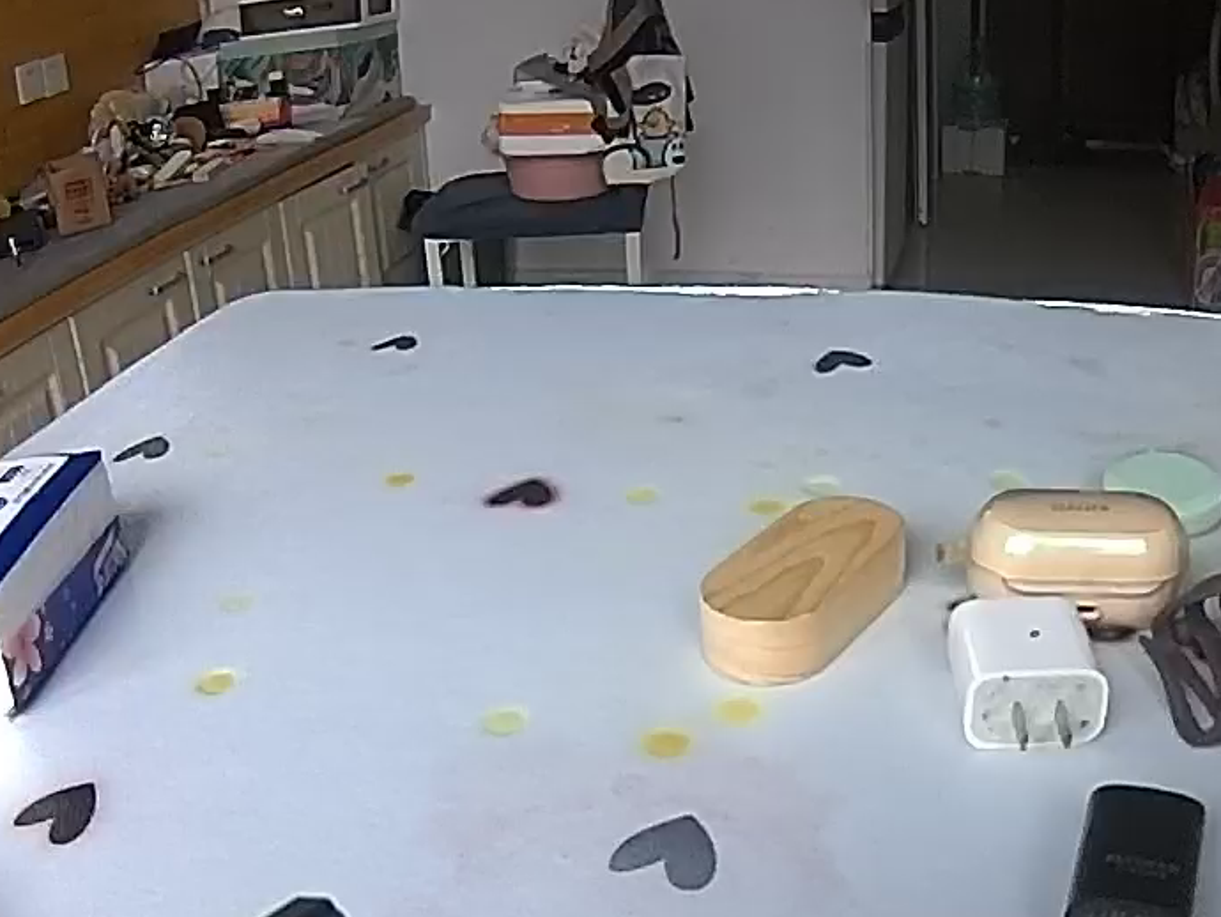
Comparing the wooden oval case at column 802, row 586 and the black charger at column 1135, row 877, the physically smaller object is the black charger.
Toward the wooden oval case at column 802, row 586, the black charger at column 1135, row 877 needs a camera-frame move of 79mm to the left, 70mm up and 119mm forward.
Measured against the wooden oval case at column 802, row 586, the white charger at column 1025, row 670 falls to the right in the image.
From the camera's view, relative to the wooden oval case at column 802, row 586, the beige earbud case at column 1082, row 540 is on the right.
